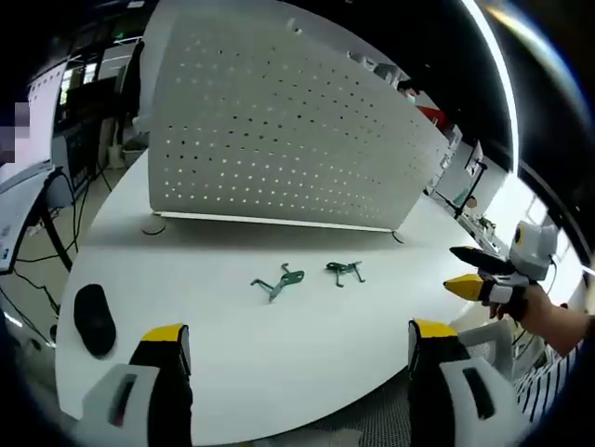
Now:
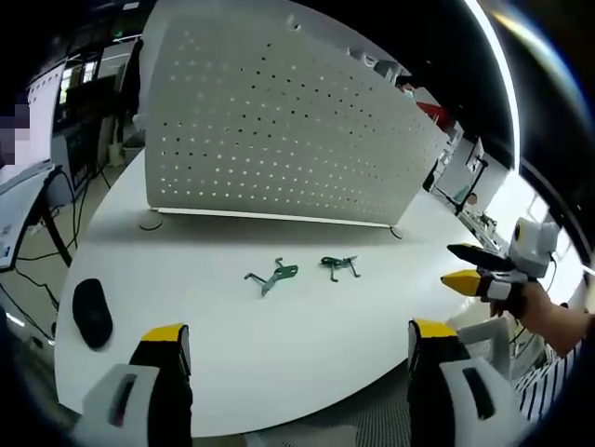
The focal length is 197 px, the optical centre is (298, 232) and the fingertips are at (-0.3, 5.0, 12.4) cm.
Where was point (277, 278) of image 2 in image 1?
[284, 284]
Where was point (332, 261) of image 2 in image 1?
[337, 266]
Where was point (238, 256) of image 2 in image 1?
[244, 262]
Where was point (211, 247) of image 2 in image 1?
[216, 252]
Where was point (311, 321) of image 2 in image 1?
[318, 327]
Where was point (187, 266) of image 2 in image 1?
[192, 272]
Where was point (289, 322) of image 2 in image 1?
[296, 328]
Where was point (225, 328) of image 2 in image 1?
[231, 334]
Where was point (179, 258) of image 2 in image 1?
[184, 263]
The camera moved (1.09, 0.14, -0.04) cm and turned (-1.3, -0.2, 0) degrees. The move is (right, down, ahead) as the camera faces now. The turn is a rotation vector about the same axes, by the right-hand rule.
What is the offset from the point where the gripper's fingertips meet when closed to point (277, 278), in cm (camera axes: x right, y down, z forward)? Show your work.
Same point in image 1: (284, 284)
Lens distortion: small
Corrected for the turn = (284, 284) rotated by (1.3, 0.2, 0) degrees = (285, 279)
Shift in x = 285 − 277 = 8 px, too small to triangulate
Depth by eye ≈ 30.6 cm
Right of the camera = (x − centre x) × depth ÷ focal length = (277 − 298) × 30.6 ÷ 197 = -3.3 cm
Down from the camera = (y − centre y) × depth ÷ focal length = (278 − 232) × 30.6 ÷ 197 = 7.1 cm
From the fingertips = (right, down, depth) − fingertips = (-3.3, 7.1, 30.6) − (-0.3, 5.0, 12.4) = (-3.0, 2.1, 18.2) cm
Is that point where the fingertips would close? no
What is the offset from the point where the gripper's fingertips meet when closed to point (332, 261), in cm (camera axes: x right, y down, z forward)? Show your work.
Same point in image 1: (337, 266)
Lens distortion: small
Corrected for the turn = (337, 266) rotated by (1.3, 0.2, 0) degrees = (338, 261)
Shift in x = 338 − 332 = 6 px, too small to triangulate
Depth by eye ≈ 37.4 cm
Right of the camera = (x − centre x) × depth ÷ focal length = (332 − 298) × 37.4 ÷ 197 = 6.5 cm
Down from the camera = (y − centre y) × depth ÷ focal length = (261 − 232) × 37.4 ÷ 197 = 5.5 cm
From the fingertips = (right, down, depth) − fingertips = (6.5, 5.5, 37.4) − (-0.3, 5.0, 12.4) = (6.8, 0.5, 25.0) cm
Is that point where the fingertips would close? no
